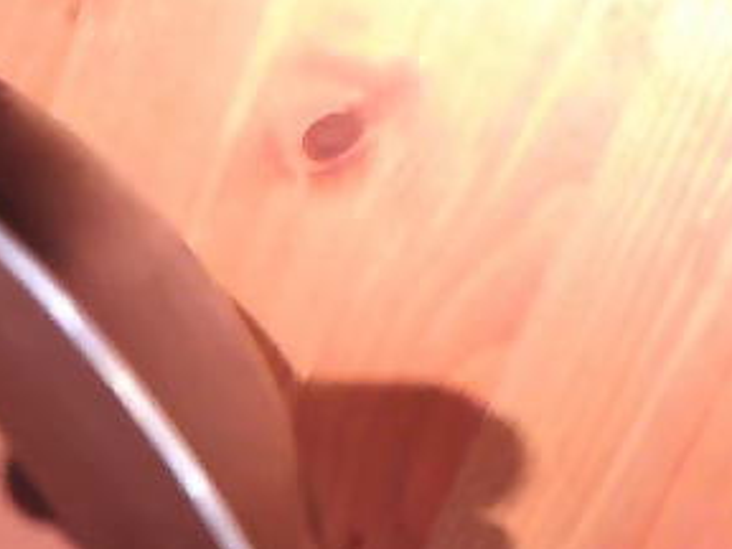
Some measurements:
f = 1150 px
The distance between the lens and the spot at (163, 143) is 0.312 metres.
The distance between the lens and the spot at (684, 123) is 0.300 metres.
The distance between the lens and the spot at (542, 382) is 0.309 metres.
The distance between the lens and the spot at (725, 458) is 0.307 metres.
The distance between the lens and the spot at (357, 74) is 0.305 metres.
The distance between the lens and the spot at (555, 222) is 0.304 metres.
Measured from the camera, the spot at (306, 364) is 0.315 metres away.
